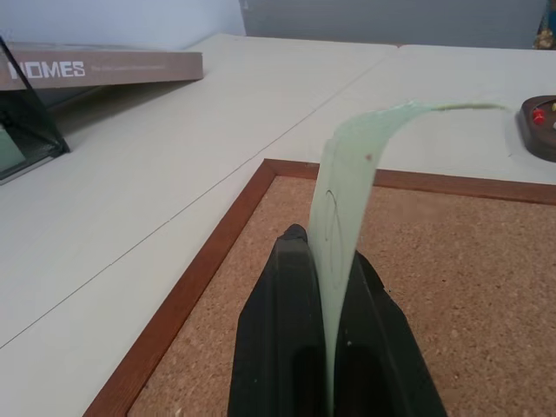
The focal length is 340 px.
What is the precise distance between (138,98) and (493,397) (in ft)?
1.698

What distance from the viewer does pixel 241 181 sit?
0.291 m

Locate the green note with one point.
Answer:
(345, 199)

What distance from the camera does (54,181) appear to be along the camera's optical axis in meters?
0.345

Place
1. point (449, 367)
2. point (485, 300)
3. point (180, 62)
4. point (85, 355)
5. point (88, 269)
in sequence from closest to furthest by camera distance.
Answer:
1. point (449, 367)
2. point (485, 300)
3. point (85, 355)
4. point (88, 269)
5. point (180, 62)

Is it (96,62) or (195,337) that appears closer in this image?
(195,337)

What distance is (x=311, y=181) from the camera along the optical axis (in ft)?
0.835

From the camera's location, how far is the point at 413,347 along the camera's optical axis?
0.198ft

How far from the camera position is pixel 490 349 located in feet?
0.468

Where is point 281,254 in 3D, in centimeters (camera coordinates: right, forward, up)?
(0.1, 7.6, -1.0)

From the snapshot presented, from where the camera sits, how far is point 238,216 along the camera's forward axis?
0.766ft

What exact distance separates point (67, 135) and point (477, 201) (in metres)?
0.454

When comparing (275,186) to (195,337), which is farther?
(275,186)

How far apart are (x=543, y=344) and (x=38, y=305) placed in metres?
0.277

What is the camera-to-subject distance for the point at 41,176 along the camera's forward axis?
356 millimetres

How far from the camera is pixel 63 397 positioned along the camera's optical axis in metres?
0.168

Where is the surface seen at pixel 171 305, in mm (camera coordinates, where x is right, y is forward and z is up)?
(-58, 184, -52)

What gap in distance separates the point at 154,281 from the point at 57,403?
7.8cm
